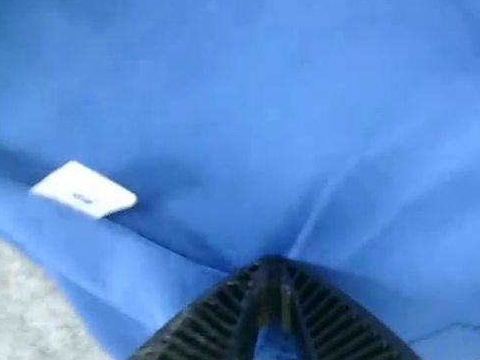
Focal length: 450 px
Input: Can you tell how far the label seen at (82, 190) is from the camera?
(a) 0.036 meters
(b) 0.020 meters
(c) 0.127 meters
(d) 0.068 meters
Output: (c) 0.127 meters
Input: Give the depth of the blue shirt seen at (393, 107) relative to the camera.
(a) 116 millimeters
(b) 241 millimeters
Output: (a) 116 millimeters
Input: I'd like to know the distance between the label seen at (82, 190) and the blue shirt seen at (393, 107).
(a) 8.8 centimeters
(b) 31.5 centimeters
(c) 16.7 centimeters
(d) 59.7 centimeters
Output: (a) 8.8 centimeters
